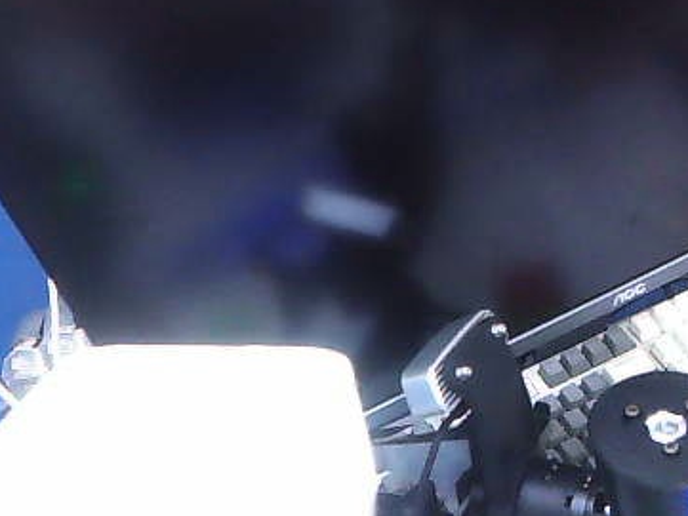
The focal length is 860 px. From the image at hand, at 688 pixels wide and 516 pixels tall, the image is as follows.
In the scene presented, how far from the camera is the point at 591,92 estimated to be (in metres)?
0.485

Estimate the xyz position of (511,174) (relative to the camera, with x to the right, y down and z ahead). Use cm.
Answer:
(9.5, -4.8, 49.5)

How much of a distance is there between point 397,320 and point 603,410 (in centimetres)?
14.8

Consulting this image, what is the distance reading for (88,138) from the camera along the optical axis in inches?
15.69

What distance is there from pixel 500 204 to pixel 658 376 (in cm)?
13.7

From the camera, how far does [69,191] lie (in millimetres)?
411

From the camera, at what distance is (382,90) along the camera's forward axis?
1.433ft

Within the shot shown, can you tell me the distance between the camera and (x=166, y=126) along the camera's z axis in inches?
16.06

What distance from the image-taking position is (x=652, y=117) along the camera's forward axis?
51.0 centimetres

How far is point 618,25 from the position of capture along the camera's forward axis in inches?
18.41

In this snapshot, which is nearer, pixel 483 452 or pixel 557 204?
pixel 483 452

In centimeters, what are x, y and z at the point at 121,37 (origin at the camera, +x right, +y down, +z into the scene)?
(-10.0, -9.9, 37.8)

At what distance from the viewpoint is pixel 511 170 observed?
0.494 metres

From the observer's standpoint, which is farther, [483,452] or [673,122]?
[673,122]

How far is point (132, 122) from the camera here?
0.401 metres

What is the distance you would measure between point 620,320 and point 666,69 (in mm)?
288

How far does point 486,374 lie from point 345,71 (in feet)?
0.547

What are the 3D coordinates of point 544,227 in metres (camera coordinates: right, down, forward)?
(0.119, -0.019, 0.524)

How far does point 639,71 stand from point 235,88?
23.1cm

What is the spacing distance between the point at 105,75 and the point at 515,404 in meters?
0.262
